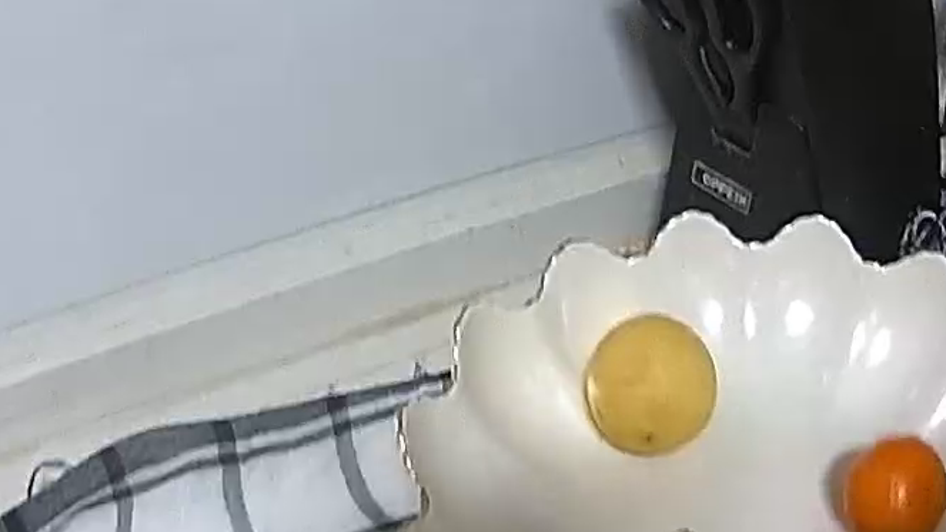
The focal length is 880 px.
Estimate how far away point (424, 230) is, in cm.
46.0
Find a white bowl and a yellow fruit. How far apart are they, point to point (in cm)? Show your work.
White bowl: pixel (542, 531), depth ≈ 34.1 cm
Yellow fruit: pixel (652, 382), depth ≈ 34.4 cm
Gap in the image plane ≈ 7.4 cm
Depth gap = 34.4 - 34.1 = 0.3 cm
Total distance = √(gap in the image plane² + depth gap²) = √(7.4² + 0.3²) = 7.4 cm
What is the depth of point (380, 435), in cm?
40.4
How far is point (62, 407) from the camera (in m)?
0.421
